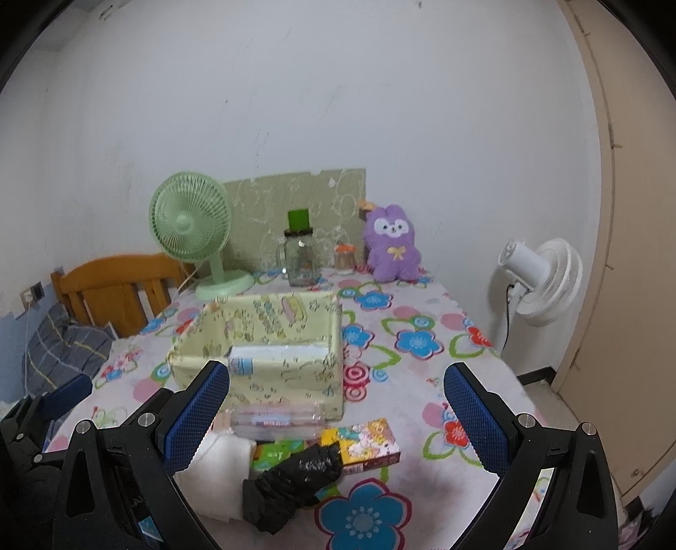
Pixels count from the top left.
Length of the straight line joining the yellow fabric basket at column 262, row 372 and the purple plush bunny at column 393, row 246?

approximately 47.5 cm

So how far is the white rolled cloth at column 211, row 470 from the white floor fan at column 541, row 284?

approximately 84.1 cm

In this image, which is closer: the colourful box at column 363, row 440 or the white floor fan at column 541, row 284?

the colourful box

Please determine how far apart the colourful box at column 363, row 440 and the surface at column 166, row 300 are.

approximately 84.3 cm

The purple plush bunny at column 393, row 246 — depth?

approximately 62.1 cm

